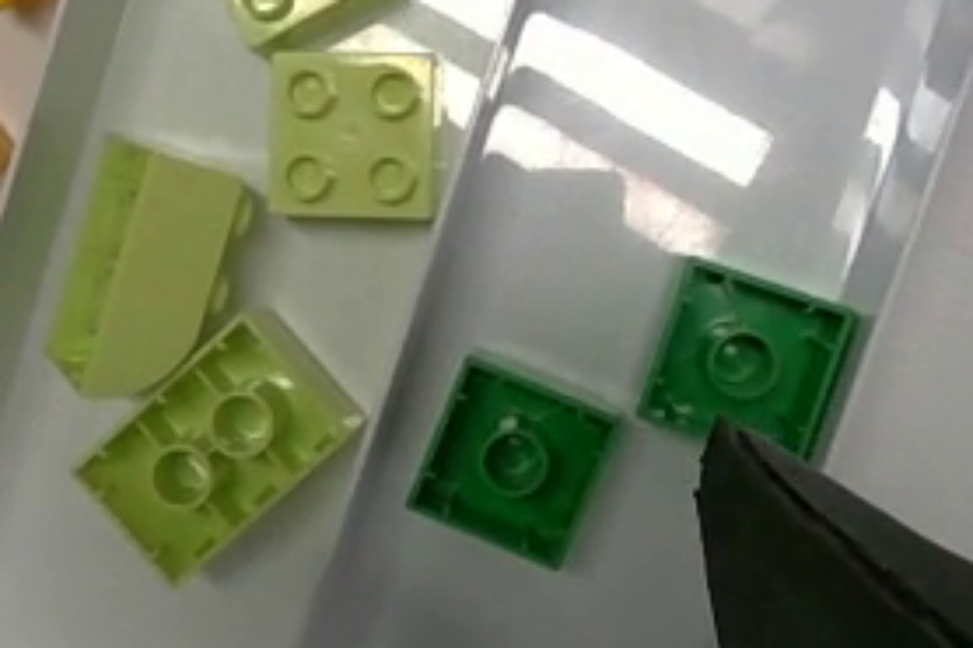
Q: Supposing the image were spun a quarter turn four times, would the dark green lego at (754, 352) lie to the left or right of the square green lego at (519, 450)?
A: right
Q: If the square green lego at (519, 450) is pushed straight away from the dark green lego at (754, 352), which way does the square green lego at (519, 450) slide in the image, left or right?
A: left
